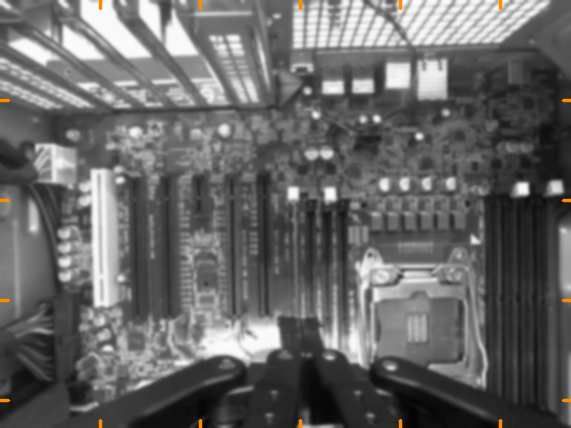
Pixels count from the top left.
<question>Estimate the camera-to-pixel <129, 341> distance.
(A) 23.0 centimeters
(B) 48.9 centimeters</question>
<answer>(A)</answer>
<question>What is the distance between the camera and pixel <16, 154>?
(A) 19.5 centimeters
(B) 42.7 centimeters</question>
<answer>(A)</answer>
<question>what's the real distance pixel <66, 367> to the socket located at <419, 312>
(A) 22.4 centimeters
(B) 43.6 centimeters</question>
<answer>(A)</answer>
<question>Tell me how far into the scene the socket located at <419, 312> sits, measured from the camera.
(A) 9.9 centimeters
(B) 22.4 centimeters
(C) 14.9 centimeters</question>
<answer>(B)</answer>
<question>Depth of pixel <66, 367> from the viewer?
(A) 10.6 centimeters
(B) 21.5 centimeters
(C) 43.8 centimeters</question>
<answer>(B)</answer>
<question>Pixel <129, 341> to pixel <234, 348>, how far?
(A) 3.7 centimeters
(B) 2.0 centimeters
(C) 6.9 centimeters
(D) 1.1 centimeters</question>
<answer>(C)</answer>
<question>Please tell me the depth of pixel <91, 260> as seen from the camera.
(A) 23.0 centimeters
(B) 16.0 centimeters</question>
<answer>(A)</answer>
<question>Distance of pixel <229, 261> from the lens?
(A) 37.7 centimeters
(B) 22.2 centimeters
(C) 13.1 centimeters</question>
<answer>(B)</answer>
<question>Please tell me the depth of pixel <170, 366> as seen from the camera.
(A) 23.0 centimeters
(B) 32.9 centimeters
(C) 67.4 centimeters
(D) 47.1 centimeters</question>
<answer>(A)</answer>
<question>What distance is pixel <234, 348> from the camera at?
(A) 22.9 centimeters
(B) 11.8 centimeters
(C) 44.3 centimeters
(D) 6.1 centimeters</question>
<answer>(A)</answer>
